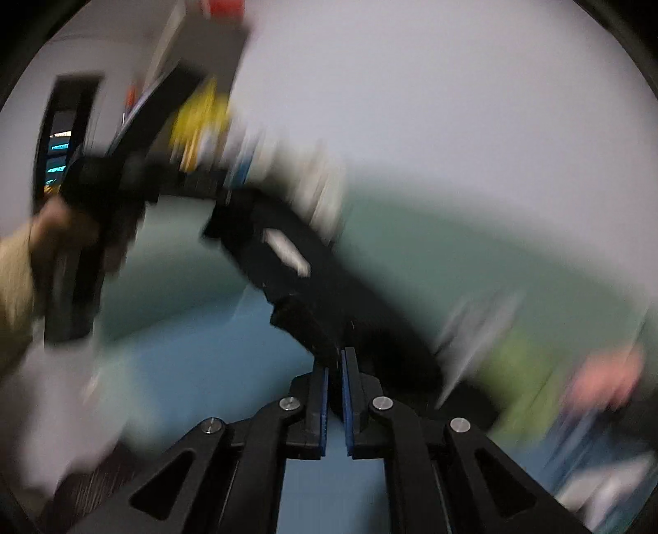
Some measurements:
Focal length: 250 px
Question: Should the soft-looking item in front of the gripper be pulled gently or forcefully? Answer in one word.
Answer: Gently

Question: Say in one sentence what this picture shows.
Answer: It shows a blurry room where a black gripper is close to a dark, soft-looking item while a person holds a black device at the left.

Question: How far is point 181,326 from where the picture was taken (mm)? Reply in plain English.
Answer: The camera is 428 mm from point 181,326.

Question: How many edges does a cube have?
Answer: Twelve edges

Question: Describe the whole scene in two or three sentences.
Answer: A black two-fingered gripper reaches in from the bottom of a blurry indoor view, with a soft-looking black item just beyond its tips. At the left, a hand coming out of a cream-coloured sleeve holds another black device. Behind them are a pale wall, a blue and green surface, and various colourful items.

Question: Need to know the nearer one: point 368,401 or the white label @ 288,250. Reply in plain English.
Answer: Point 368,401 is nearer.

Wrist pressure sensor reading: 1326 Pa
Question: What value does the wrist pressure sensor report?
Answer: The wrist pressure sensor reports 1326 Pa.

